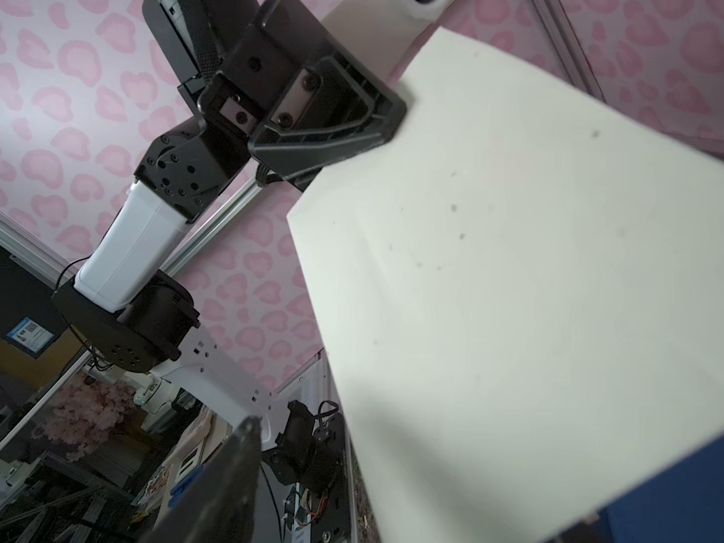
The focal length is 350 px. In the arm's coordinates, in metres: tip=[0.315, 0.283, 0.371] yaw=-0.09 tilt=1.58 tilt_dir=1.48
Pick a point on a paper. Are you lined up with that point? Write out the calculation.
Paper: pixel (575, 295)
Going straight down, the gripper lands at: (368, 435)
Error right in the picture ≈ 0.059 m
Error up in the picture ≈ -0.014 m (as if seen from straight overhead; perspective puts the point's pixel above the landing spot)
Picture right, in the arm's axes = (cos(yaw), sin(yaw)) = (cos(-0.09), sin(-0.09)) = (0.996, -0.090)
Picture up, in the arm's axes = (-sin(yaw), cos(yaw)) = (0.090, 0.996)
Move = error right × picture right + error up × picture up = 0.059 × (0.996, -0.090) + (-0.014) × (0.090, 0.996) = (0.058, -0.019) m
New position = tip + move = (0.315, 0.283) + (0.058, -0.019) = (0.373, 0.264) m
Length of the move = √(0.058² + (-0.019)²) = 0.061 m
Lined up (within 0.02 m)? 0.061 ≥ 0.02, so no
